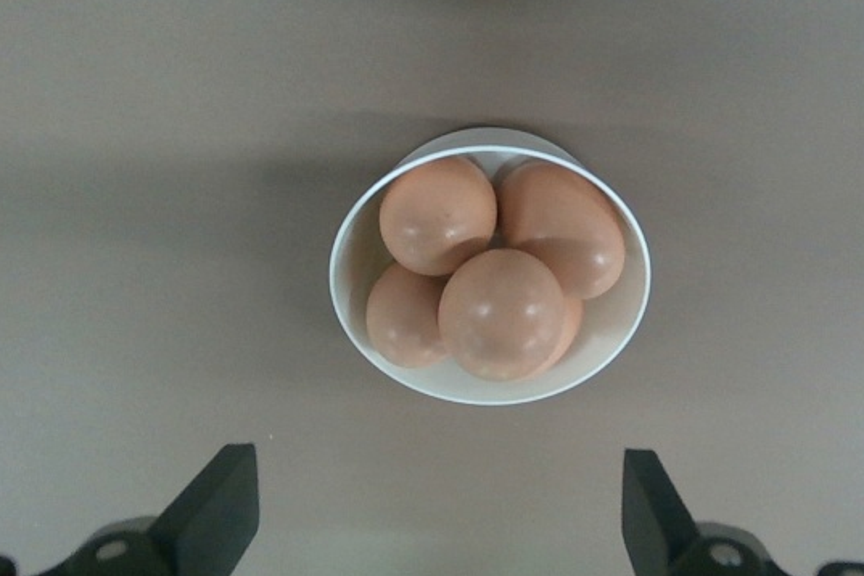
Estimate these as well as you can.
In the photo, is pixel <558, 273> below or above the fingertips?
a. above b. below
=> a.
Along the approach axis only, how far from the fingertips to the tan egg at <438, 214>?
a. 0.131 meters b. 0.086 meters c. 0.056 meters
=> c.
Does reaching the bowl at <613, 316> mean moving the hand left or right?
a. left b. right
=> b.
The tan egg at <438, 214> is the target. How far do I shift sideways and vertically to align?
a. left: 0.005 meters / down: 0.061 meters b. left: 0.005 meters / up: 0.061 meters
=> b.
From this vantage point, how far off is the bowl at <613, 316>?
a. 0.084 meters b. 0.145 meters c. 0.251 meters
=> c.
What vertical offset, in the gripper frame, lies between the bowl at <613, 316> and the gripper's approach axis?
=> Up: 0.018 meters
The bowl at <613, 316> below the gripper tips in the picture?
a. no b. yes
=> a.
